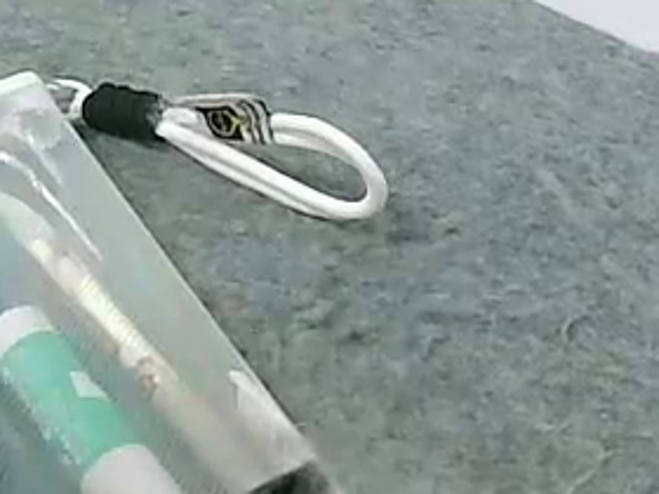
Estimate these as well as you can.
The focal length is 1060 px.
Point (238,389) or point (408,43), which one's closer?
=> point (238,389)
distance from camera to point (335,424)? Round it.
=> 29 cm
Please tell me the depth of point (304,262) as seen from the camera. Round it.
=> 34 cm
At what distance from the camera does point (380,238) appear? Round it.
=> 34 cm
What depth does the camera see point (542,179) at? Round it.
=> 37 cm
How far is point (250,281) from me, looking through this camera? Round it.
=> 33 cm
